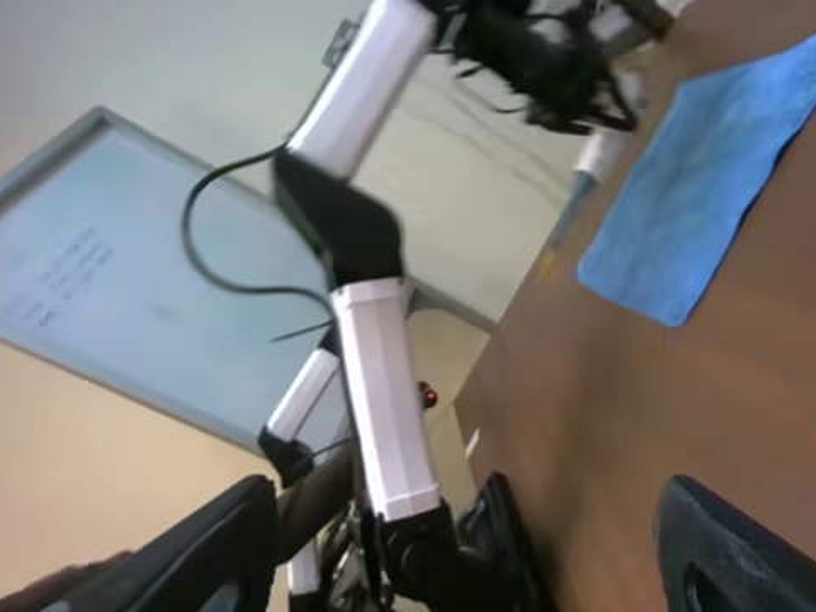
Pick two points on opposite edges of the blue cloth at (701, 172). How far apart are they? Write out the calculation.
Actual span ≈ 30.3 cm
Edges: (622, 304), (771, 57)
Span in the image = sqrt((771 - 622)^2 + (304 - 57)^2) = 288 px
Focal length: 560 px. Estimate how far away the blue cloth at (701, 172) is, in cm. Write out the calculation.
Depth = focal length * actual span / span in the image = 560 * 30.3 / 288 = 58.9 cm
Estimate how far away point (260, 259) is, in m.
1.510
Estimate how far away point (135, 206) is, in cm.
138.9
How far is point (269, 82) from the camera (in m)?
1.613
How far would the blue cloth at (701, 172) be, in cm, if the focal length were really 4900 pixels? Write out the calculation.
Depth = focal length * actual span / span in the image = 4900 * 30.3 / 288 = 515.5 cm
